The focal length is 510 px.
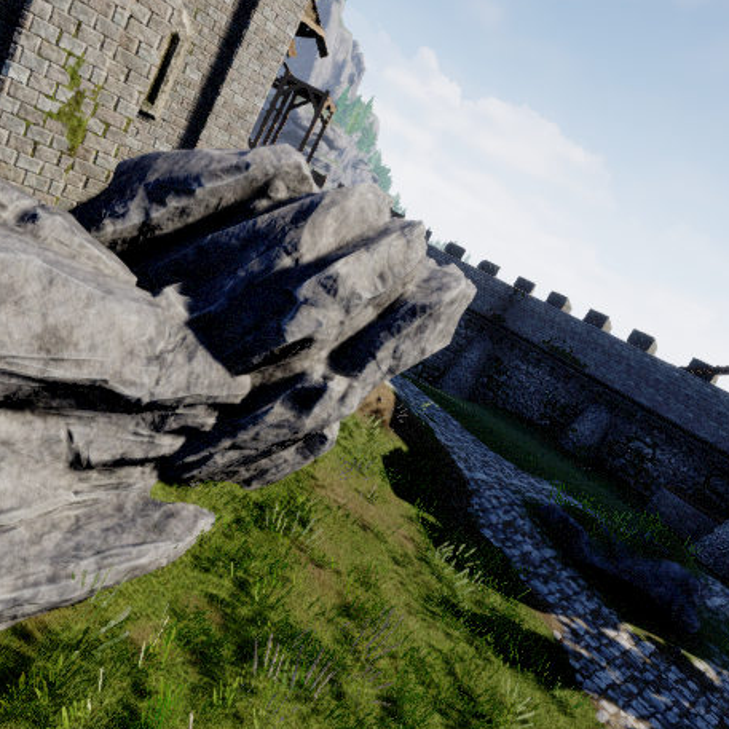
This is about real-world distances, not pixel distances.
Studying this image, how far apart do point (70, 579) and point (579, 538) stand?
562 inches

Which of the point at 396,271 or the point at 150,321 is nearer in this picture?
the point at 150,321

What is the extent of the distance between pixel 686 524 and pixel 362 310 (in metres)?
24.9

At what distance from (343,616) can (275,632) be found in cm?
155

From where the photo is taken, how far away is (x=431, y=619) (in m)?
10.0

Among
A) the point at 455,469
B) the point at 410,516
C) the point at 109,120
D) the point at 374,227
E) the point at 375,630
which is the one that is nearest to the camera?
the point at 109,120

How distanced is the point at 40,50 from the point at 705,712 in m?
16.9

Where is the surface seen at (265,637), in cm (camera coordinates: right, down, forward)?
(-134, 351, 696)

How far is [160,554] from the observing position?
261 inches

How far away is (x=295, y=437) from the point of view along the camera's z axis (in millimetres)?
8005

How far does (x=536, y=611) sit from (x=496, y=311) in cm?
2501

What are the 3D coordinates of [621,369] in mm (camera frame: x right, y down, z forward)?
(14058, 46, 30157)

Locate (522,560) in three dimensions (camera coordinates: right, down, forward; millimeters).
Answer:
(3953, 4943, 14219)

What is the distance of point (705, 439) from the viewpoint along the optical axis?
2732 cm

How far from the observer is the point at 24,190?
18.9 feet

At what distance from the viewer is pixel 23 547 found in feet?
16.7

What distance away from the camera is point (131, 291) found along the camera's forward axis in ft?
19.1

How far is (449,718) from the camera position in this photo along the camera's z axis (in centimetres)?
822

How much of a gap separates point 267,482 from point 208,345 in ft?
12.4

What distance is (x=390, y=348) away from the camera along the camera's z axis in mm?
7745

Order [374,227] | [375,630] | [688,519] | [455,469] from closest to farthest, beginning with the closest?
1. [374,227]
2. [375,630]
3. [455,469]
4. [688,519]

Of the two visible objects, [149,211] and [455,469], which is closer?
[149,211]
